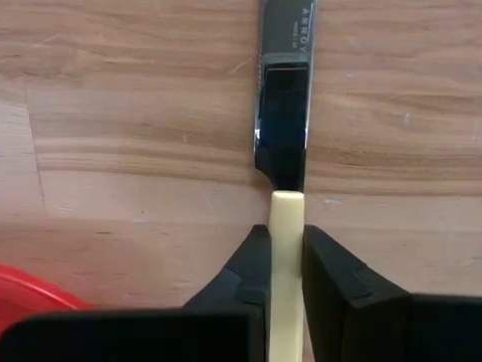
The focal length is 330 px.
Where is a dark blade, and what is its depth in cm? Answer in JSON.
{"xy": [273, 122], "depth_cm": 9.7}
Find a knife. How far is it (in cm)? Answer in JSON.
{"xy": [287, 35], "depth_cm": 9.2}
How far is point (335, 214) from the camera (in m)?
0.113
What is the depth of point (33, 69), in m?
0.100
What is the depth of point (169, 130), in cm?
10.5
